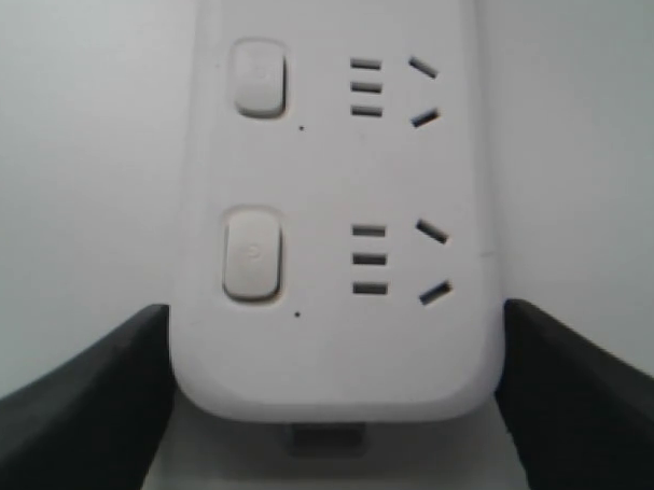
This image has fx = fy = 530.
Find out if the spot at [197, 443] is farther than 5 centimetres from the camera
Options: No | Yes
Yes
